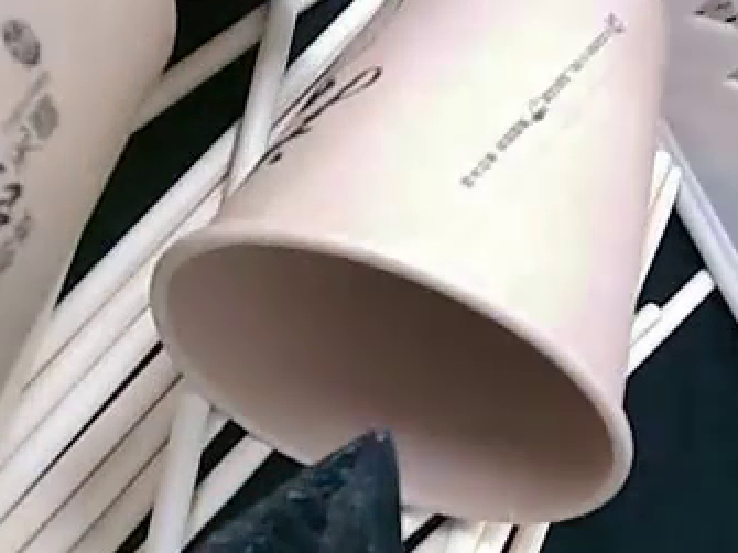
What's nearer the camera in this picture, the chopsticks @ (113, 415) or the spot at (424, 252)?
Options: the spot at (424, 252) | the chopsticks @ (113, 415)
the spot at (424, 252)
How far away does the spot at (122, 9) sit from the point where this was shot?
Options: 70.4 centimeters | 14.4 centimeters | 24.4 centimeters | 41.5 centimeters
14.4 centimeters
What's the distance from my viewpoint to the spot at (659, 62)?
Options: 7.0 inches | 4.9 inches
7.0 inches
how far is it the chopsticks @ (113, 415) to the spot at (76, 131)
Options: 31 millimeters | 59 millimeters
59 millimeters
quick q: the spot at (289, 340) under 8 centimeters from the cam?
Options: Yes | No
No
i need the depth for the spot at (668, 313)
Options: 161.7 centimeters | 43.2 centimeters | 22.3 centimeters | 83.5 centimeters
22.3 centimeters
